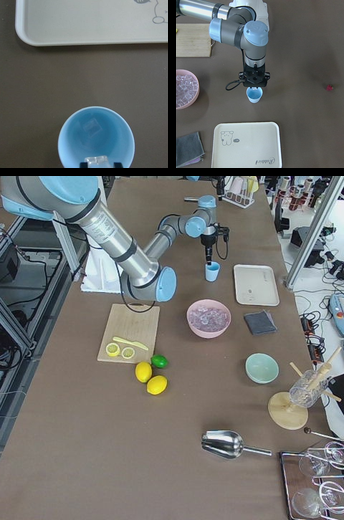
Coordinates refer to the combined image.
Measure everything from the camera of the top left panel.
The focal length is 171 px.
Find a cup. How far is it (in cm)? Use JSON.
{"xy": [94, 136], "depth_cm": 24.9}
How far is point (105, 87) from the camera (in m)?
0.26
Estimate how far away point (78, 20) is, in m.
0.28
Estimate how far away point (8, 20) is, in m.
0.28
